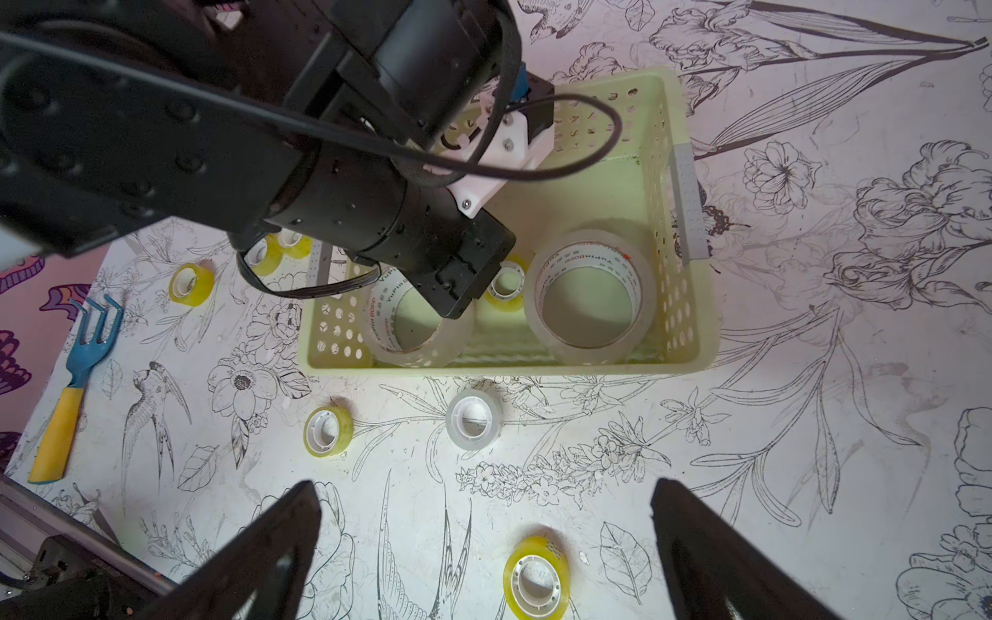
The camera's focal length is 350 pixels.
Give the lateral move that would center the gripper on the wide whitish tape roll @ x=584, y=248.
From here, 0.077 m right.

Give the lateral move that would center the gripper on the pale yellow-green storage box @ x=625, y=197.
From here, 0.127 m right.

In the approach direction, what's the distance between the fingertips and the pale yellow-green storage box?
0.272 m or so.

Up or down relative to the camera picture to get the arm pointing at the pale yellow-green storage box?
Go up to aim at the pale yellow-green storage box.

Distance the end effector must still advance to draw level with the wide whitish tape roll @ x=584, y=248?
I'd say 0.212 m.

